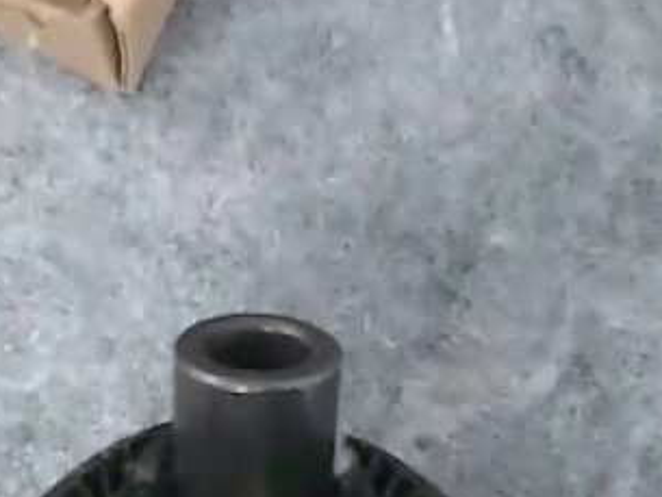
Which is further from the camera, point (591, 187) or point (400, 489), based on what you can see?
point (591, 187)

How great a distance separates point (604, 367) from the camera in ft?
0.506

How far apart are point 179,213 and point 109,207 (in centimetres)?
1.1

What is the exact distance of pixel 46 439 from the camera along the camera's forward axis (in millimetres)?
144

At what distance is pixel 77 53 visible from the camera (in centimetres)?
13.5

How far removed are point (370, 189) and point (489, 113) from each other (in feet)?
0.075

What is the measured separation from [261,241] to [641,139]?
0.207 ft

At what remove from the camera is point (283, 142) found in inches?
6.03

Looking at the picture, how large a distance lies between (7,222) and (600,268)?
92mm

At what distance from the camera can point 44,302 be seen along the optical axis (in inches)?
5.78

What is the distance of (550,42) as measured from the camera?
0.522 feet

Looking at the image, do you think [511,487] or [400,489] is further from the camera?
[511,487]

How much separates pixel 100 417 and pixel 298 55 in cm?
6.4

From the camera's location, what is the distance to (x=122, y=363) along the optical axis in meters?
0.147

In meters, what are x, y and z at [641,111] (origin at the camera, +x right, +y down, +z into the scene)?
(0.050, -0.022, 0.159)

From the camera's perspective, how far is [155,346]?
148mm

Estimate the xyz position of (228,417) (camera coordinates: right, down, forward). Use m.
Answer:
(-0.011, 0.019, 0.109)

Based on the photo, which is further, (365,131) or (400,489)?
(365,131)

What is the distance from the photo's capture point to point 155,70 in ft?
0.499

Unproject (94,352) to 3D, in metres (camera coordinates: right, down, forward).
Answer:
(-0.036, 0.016, 0.147)
